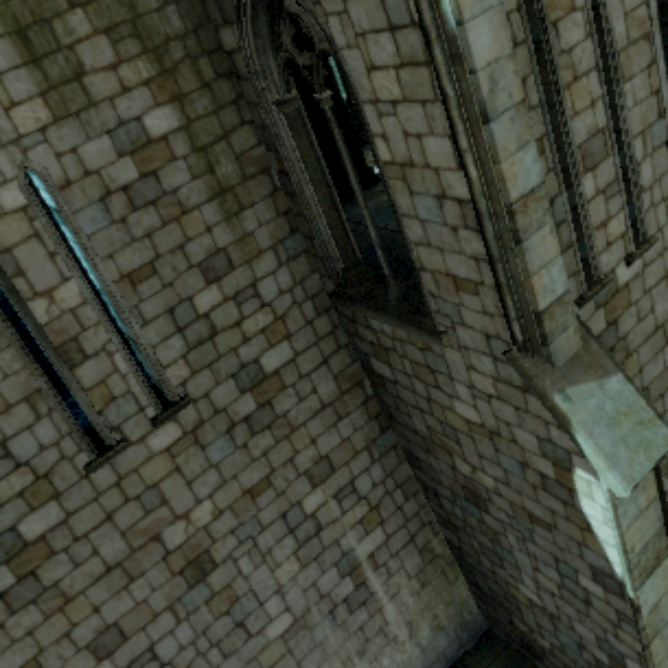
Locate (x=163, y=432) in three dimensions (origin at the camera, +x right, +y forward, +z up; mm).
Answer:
(-2257, 9401, -1264)

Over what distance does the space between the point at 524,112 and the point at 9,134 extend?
5363 mm

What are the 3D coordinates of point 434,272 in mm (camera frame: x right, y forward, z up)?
(1108, 7670, 701)

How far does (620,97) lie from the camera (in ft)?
25.1

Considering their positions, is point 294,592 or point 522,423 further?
point 294,592

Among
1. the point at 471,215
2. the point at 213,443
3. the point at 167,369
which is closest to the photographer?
the point at 471,215

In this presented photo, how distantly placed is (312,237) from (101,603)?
18.1 feet

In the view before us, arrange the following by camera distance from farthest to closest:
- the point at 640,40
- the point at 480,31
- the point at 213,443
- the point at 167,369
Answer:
the point at 213,443 → the point at 167,369 → the point at 640,40 → the point at 480,31

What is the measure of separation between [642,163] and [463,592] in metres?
8.16

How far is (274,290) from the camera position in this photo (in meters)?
9.80

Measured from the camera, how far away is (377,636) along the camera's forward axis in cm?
1194

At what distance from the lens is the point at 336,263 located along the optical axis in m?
9.62

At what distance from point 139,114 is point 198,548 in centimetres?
585

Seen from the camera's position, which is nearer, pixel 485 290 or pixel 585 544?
pixel 485 290

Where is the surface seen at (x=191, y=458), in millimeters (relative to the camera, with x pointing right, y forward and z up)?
(-1932, 9682, -1653)

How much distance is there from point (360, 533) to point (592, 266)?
571 cm

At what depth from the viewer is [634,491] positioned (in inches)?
308

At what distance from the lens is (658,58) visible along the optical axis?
307 inches

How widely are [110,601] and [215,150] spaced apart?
601 cm

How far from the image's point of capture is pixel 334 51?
6.80m

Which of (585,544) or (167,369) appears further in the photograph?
(167,369)

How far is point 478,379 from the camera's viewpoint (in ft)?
27.2

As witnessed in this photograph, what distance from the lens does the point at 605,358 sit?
7546mm
